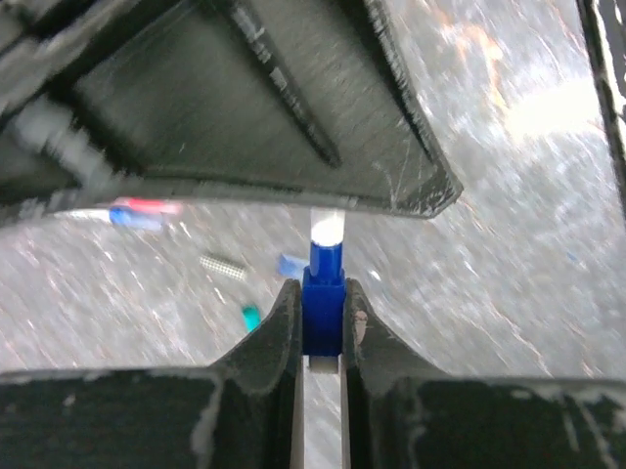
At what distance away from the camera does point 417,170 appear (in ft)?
0.355

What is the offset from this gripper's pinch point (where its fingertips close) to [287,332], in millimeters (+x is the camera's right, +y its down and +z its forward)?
(-10, 3, -52)

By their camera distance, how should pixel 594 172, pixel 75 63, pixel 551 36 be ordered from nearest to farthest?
pixel 75 63
pixel 551 36
pixel 594 172

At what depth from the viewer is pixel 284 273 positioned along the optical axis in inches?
12.59

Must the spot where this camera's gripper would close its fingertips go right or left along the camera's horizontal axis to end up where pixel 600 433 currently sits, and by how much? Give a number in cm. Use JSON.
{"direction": "right", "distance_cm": 1.8}

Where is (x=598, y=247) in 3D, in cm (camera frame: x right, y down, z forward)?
(18.0, 0.8, 25.7)

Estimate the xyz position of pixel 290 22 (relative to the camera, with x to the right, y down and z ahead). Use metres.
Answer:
(-0.004, -0.042, 0.085)

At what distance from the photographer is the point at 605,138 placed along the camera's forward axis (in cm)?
23.1

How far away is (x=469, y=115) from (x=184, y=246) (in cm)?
23.1

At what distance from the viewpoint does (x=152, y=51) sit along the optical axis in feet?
0.257

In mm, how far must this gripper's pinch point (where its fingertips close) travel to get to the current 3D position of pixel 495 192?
162

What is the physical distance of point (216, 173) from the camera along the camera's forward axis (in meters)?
0.092

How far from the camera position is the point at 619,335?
278 mm

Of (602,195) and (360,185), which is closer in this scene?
(360,185)

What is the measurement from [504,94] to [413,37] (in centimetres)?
6.1

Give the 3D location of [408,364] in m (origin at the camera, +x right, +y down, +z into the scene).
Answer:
(0.018, 0.024, 0.077)

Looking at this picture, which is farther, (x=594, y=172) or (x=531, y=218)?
(x=531, y=218)

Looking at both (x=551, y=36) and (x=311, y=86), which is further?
(x=551, y=36)

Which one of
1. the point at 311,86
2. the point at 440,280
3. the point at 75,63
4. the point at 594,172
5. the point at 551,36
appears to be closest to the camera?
the point at 75,63

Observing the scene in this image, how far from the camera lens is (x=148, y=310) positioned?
0.382 metres

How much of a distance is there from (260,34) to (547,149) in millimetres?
216

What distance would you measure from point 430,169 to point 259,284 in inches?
9.68

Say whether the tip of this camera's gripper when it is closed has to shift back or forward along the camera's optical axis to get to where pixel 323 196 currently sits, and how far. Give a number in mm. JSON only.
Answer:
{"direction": "back", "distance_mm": 46}

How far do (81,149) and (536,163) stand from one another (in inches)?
9.65

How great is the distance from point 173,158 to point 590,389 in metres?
0.080

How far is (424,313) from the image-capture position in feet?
1.015

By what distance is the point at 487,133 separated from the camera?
0.809 feet
